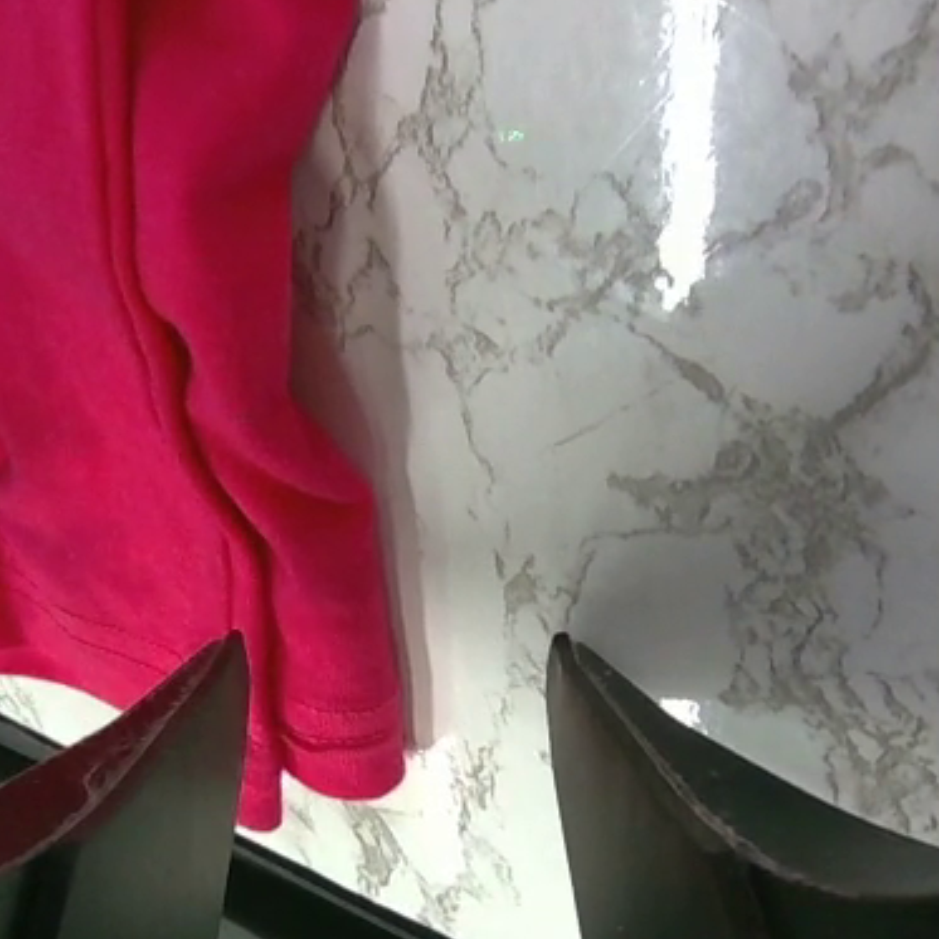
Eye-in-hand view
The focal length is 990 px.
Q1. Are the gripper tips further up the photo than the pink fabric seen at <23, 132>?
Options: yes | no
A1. no

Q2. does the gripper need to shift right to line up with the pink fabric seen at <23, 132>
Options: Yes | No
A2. No

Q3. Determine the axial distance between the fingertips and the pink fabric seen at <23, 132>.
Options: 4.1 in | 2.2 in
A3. 2.2 in

